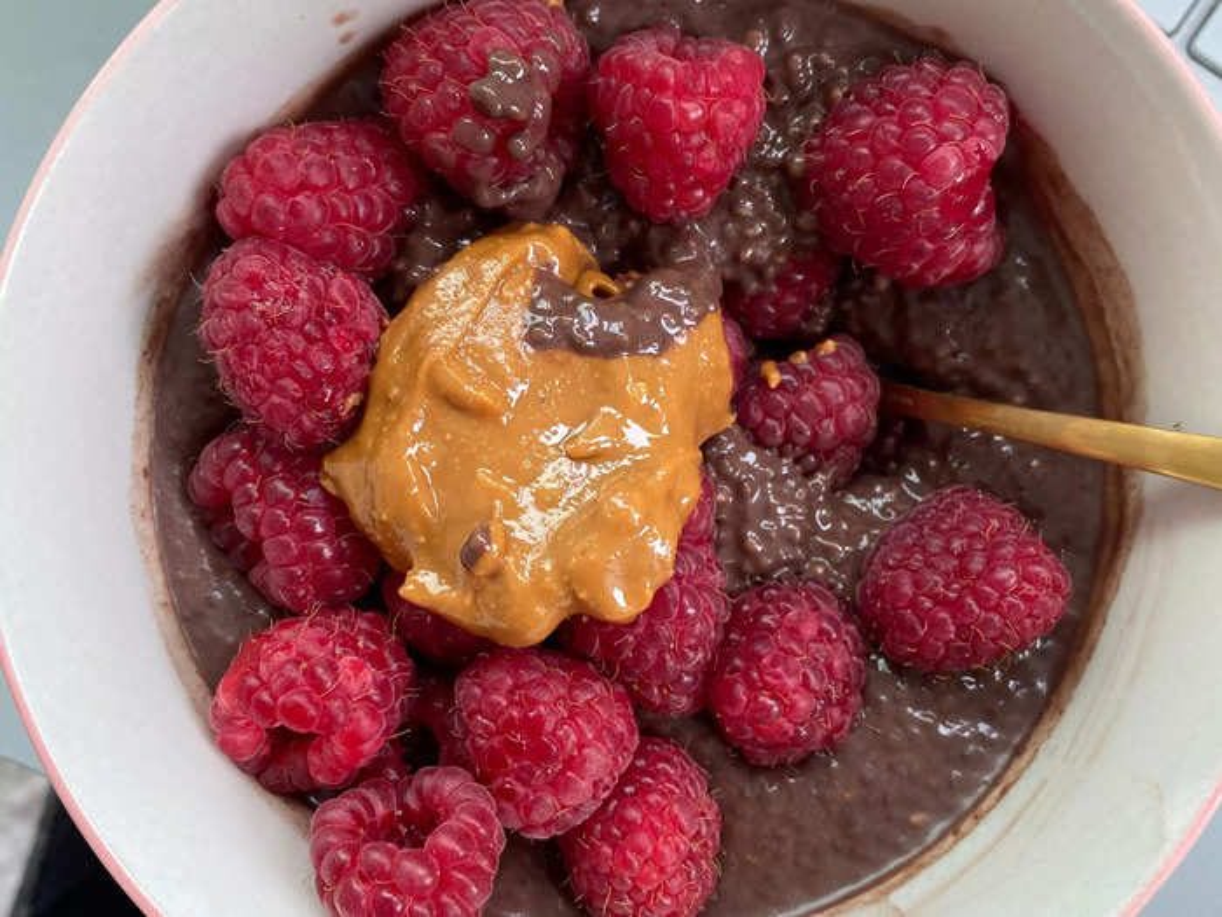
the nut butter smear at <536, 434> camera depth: 193 mm
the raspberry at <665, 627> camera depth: 199 mm
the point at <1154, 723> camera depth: 193 mm
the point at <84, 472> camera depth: 190 mm
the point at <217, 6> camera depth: 180 mm
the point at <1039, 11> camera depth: 191 mm
